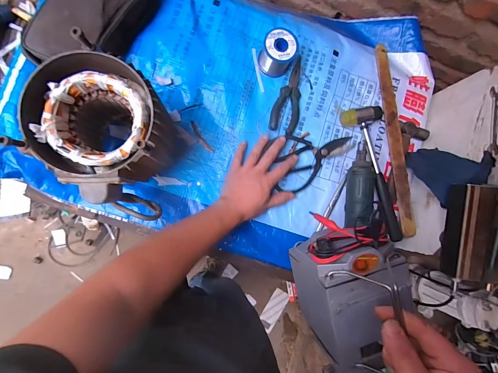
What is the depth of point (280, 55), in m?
0.492
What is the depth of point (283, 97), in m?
0.534
